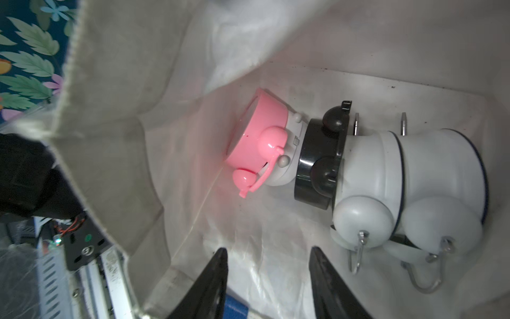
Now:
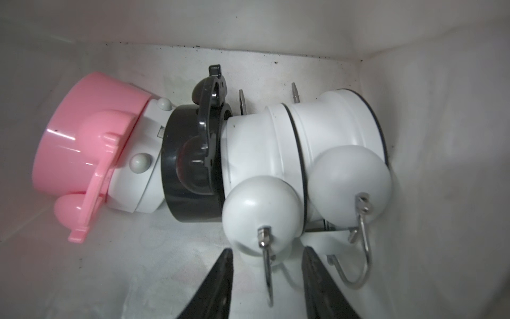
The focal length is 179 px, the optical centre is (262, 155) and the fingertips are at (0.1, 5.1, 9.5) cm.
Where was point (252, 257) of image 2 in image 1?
[341, 242]
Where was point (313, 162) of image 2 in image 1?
[412, 197]
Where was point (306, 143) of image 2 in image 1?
[409, 177]
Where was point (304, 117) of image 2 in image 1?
[410, 151]
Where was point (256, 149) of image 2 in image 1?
[366, 174]
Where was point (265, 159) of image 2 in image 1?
[372, 183]
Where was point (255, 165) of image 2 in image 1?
[363, 185]
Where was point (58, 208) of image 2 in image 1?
[235, 176]
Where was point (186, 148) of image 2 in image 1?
[320, 164]
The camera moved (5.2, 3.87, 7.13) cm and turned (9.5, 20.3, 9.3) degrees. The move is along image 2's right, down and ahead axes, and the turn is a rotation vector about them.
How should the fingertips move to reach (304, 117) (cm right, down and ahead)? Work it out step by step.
Same point in image 1: (410, 151)
Lens distortion: small
With the camera's turn undone = (410, 151) rotated by (-9.5, -20.3, -9.3) degrees = (325, 164)
Parallax in y = 164 - 117 = 47 px
Pixels from centre = 164 - 155 = 9 px
Depth = (focal length · move down - pixels from centre · move ahead) / parallax = (179 · 3.87 - 9 · 7.13) / 47 = (692.73 - 64.17) / 47 = 628.56 / 47 = 13.4 cm
Right of the camera ≈ 3.1 cm
Down from the camera ≈ -2.6 cm
From the fingertips = (right, down, depth) - fingertips = (3.1, -2.6, 13.4) - (0.1, 5.1, 9.5) = (3.0, -7.7, 3.9) cm
Between the fingers? no
